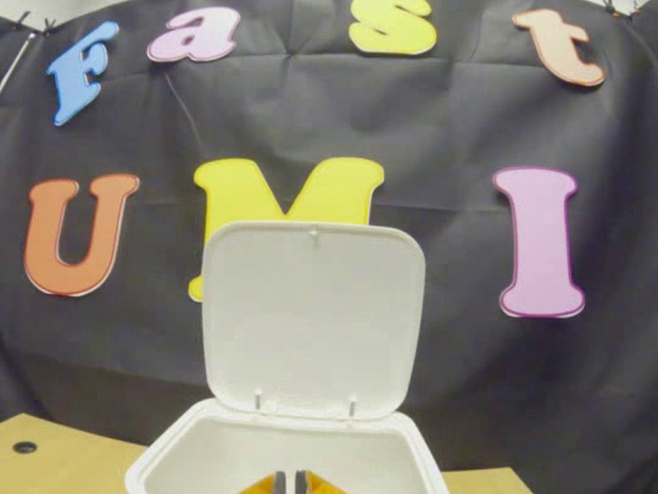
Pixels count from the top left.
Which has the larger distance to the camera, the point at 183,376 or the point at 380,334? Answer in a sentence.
It would be the point at 183,376.

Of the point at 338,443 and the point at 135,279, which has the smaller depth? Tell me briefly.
Closer: the point at 338,443

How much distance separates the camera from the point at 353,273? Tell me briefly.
Around 33.9cm.

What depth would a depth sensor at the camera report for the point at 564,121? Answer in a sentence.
It's 66.0cm away.

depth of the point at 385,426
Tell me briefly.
Around 32.0cm.

